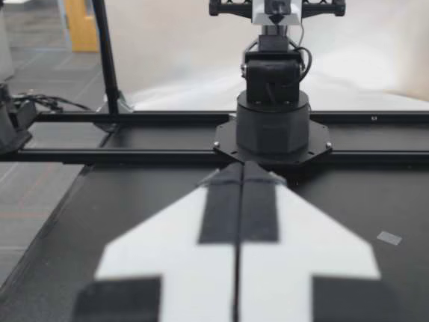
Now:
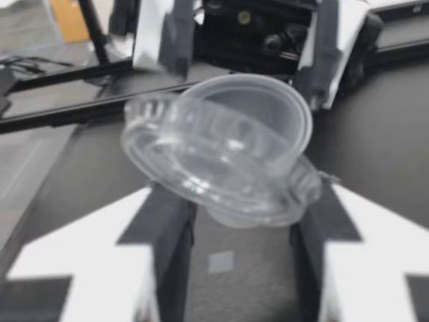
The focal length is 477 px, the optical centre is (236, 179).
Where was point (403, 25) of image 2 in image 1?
[360, 129]
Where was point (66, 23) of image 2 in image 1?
[78, 33]
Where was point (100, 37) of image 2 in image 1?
[115, 92]
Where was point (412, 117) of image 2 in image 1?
[341, 216]
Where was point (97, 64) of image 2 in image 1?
[108, 112]
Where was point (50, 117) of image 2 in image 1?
[65, 155]
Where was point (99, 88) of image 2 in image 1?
[106, 134]
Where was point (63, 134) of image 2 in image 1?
[71, 171]
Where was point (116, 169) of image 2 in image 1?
[112, 215]
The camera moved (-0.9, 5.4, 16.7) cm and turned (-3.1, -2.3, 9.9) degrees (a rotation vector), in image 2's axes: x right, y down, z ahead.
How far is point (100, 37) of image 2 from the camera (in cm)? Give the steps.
Match in image 1: (115, 92)
Lens distortion: small
Without the rotation = (115, 92) rotated by (3.1, 2.3, -9.9) degrees = (119, 87)
Shift in y = 87 − 37 = 50 px
Pixels from centre = 87 − 179 = -92 px
Depth = (focal length × move down − pixels from centre × move ahead) / shift = (477 × 5.4 − (-92) × 16.7) / 50 = (2575.8 − (-1536.4)) / 50 = 4112.2 / 50 = 82.2 cm
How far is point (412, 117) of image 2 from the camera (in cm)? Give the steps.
Match in image 1: (341, 216)
Lens distortion: small
Without the rotation = (341, 216) rotated by (3.1, 2.3, -9.9) degrees = (364, 170)
Shift in y = 170 − 117 = 53 px
Pixels from centre = 170 − 179 = -9 px
Depth = (focal length × move down − pixels from centre × move ahead) / shift = (477 × 5.4 − (-9) × 16.7) / 53 = (2575.8 − (-150.3)) / 53 = 2726.1 / 53 = 51.4 cm
